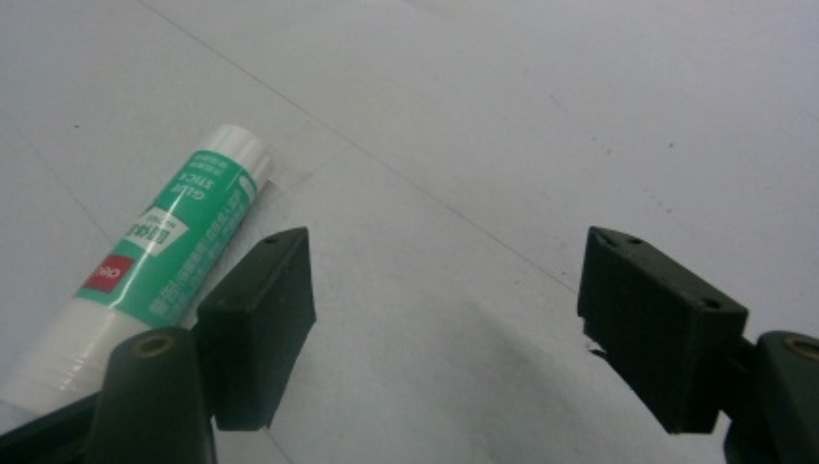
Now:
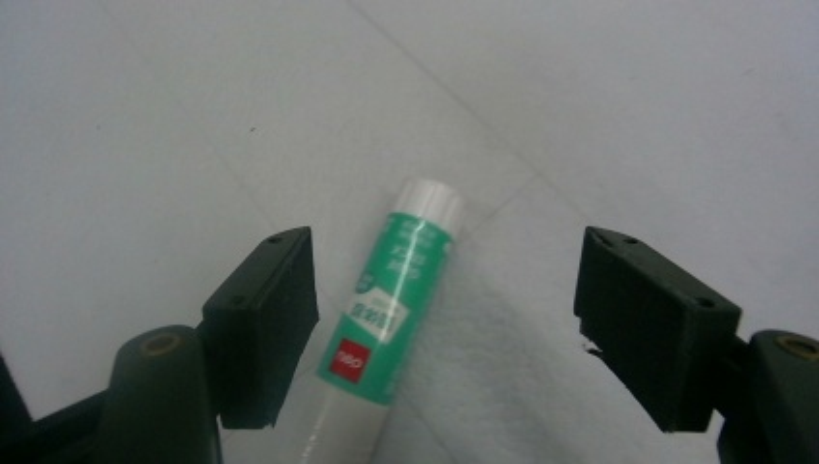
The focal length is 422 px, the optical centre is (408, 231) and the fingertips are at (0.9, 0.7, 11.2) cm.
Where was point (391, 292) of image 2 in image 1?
[167, 209]
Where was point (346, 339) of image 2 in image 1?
[111, 254]
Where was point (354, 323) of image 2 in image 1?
[125, 241]
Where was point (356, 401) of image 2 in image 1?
[105, 311]
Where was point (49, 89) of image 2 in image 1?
out of view
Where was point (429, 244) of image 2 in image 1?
[219, 172]
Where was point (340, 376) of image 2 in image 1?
[95, 289]
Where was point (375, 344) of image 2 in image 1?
[141, 255]
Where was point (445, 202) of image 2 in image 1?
[241, 141]
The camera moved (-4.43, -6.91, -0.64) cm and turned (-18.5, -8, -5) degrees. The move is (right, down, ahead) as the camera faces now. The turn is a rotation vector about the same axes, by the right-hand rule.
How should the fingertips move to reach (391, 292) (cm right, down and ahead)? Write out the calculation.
Same point in image 1: (167, 209)
Lens distortion: small
Corrected for the turn = (167, 209) rotated by (18.5, 8, 5) degrees = (234, 52)
Disparity in y = 52 − 292 = -240 px
Pixels from centre = 52 − 231 = -179 px
Depth = (focal length × move down − pixels from centre × move ahead) ÷ disparity = (422 × (-6.91) − (-179) × (-0.64)) ÷ (-240) = (-2916.02 − 114.56) ÷ (-240) = -3030.58 ÷ (-240) = 12.6 cm
Right of the camera = (x − centre x) × depth ÷ focal length = (391 − 408) × 12.6 ÷ 422 = -0.5 cm
Down from the camera = (y − centre y) × depth ÷ focal length = (292 − 231) × 12.6 ÷ 422 = 1.8 cm
From the fingertips = (right, down, depth) − fingertips = (-0.5, 1.8, 12.6) − (0.9, 0.7, 11.2) = (-1.4, 1.1, 1.4) cm
Would closing now pinch that exact spot? maybe
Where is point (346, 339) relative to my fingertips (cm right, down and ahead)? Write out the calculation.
Same point in image 1: (111, 254)
Lens distortion: small
Corrected for the turn = (111, 254) rotated by (18.5, 8, 5) degrees = (187, 96)
Disparity in y = 96 − 339 = -243 px
Pixels from centre = 96 − 231 = -135 px
Depth = (focal length × move down − pixels from centre × move ahead) ÷ disparity = (422 × (-6.91) − (-135) × (-0.64)) ÷ (-243) = (-2916.02 − 86.4) ÷ (-243) = -3002.42 ÷ (-243) = 12.4 cm
Right of the camera = (x − centre x) × depth ÷ focal length = (346 − 408) × 12.4 ÷ 422 = -1.8 cm
Down from the camera = (y − centre y) × depth ÷ focal length = (339 − 231) × 12.4 ÷ 422 = 3.2 cm
From the fingertips = (right, down, depth) − fingertips = (-1.8, 3.2, 12.4) − (0.9, 0.7, 11.2) = (-2.7, 2.5, 1.2) cm
Would closing now pinch that exact spot? no
